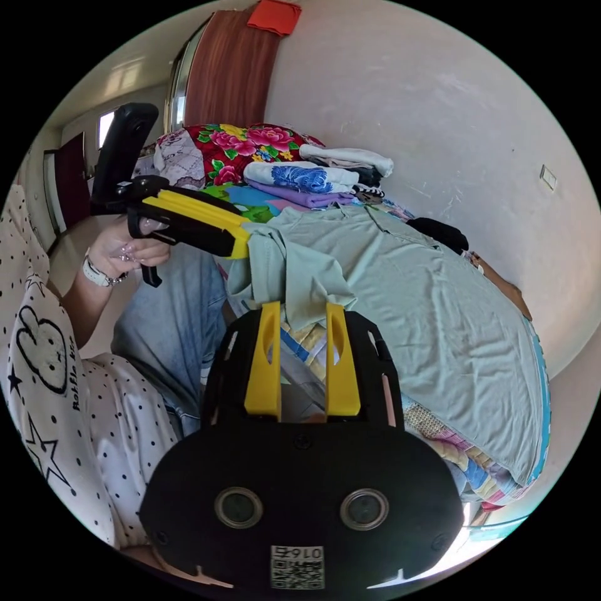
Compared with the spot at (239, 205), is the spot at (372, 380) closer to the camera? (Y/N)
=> Y
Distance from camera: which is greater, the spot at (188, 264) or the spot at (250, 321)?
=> the spot at (188, 264)
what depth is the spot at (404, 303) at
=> approximately 0.331 m
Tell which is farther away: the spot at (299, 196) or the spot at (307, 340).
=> the spot at (299, 196)
